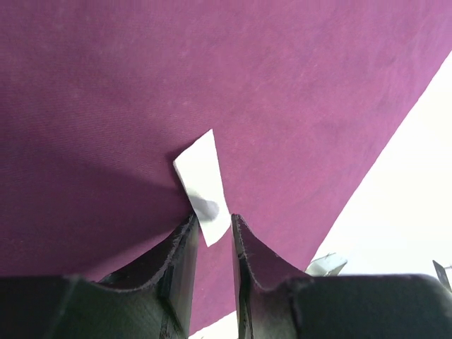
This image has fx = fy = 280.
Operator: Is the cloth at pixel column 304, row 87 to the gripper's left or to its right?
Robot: right
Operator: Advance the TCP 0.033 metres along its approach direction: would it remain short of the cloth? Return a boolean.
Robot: true
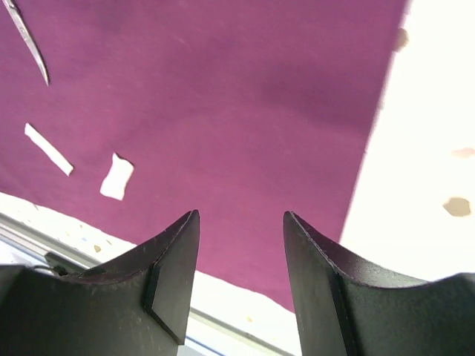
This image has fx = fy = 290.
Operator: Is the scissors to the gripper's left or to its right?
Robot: left
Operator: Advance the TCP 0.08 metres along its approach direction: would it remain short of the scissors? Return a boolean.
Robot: true
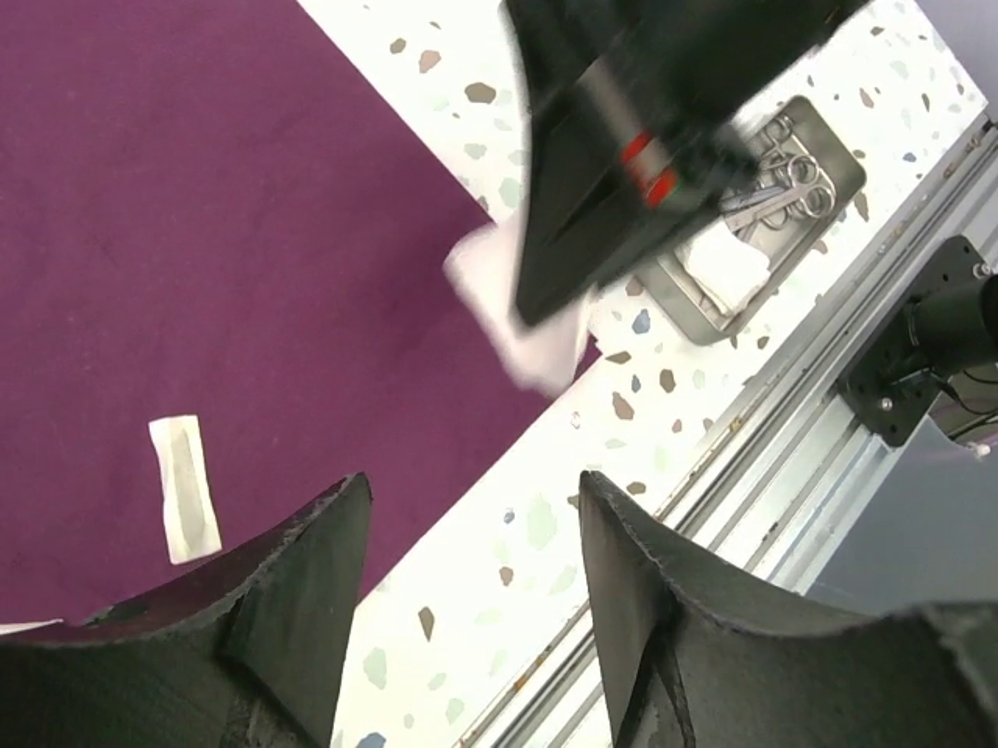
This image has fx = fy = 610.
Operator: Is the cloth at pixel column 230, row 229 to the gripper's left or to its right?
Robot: left
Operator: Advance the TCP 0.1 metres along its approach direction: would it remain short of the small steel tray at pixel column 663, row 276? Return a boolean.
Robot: true
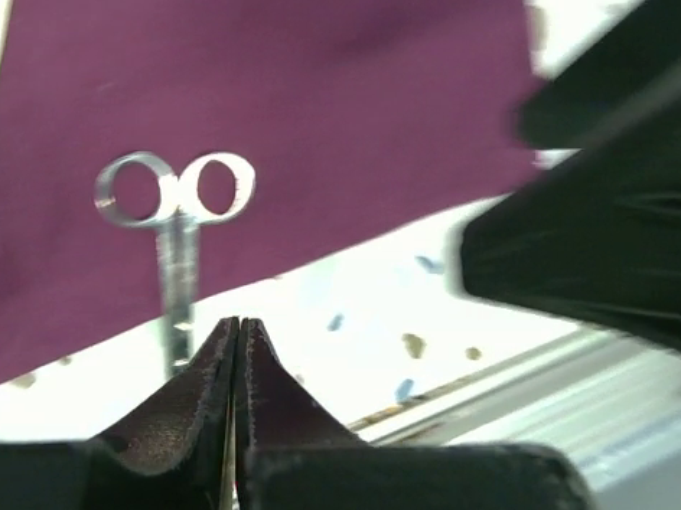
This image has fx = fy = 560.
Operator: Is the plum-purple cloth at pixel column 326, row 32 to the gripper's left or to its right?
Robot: right
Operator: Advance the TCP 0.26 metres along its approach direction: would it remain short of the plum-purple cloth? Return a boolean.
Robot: false
